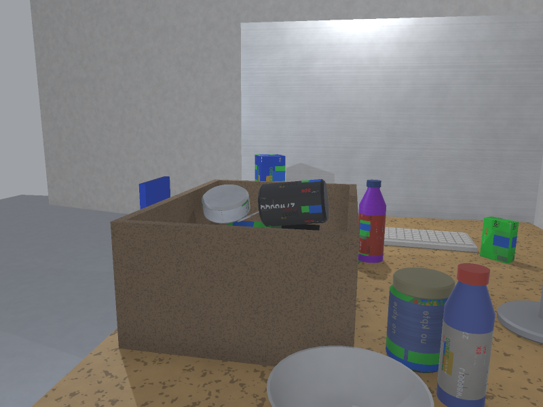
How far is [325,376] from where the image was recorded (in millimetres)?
461

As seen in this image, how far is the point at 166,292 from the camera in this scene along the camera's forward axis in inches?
20.38

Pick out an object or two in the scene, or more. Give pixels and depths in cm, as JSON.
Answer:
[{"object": "bottle", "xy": [372, 224], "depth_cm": 87.3}, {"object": "can", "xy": [226, 203], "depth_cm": 72.5}, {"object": "keyboard", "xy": [429, 239], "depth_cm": 101.9}, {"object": "jar", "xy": [417, 317], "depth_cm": 48.3}]

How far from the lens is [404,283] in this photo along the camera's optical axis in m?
0.49

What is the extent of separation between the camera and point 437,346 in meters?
0.49

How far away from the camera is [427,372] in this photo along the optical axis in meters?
0.49

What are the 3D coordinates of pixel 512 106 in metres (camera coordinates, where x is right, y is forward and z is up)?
(0.699, 1.216, 0.283)

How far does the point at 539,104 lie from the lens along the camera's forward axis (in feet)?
3.95

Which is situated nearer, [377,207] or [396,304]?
[396,304]

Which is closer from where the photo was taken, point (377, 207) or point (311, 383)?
point (311, 383)

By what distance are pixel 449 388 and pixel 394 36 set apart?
106.4cm

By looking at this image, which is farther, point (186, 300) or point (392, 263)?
point (392, 263)

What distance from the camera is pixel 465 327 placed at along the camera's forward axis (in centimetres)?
41.6

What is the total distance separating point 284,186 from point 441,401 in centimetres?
38.2

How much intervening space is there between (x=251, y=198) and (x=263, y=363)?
1.386ft

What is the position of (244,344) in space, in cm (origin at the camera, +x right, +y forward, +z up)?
(-3.4, 51.1, -17.3)

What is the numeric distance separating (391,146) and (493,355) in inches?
33.28

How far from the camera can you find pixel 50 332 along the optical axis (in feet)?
6.98
